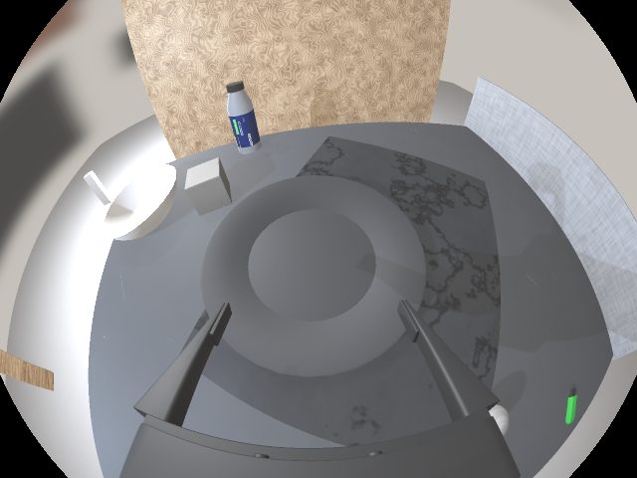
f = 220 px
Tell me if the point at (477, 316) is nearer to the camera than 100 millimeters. no
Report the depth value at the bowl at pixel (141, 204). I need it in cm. 29.9 centimeters
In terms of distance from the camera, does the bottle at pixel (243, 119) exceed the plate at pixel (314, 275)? yes
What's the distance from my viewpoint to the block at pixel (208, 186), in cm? 25.2 centimeters
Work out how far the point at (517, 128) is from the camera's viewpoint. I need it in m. 0.299 meters
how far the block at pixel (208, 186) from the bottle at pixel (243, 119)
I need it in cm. 14.8 centimeters
